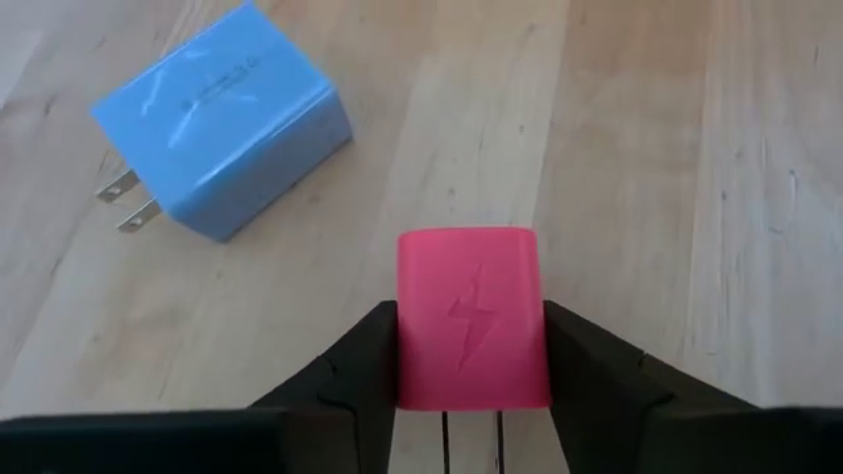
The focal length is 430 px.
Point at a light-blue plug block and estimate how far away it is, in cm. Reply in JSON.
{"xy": [227, 120], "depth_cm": 11.3}
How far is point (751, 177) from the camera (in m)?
0.131
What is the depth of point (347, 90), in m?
0.145
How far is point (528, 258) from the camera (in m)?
0.097
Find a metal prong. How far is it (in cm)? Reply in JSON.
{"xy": [136, 221], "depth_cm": 13.4}
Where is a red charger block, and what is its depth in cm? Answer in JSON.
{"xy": [472, 353], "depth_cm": 9.0}
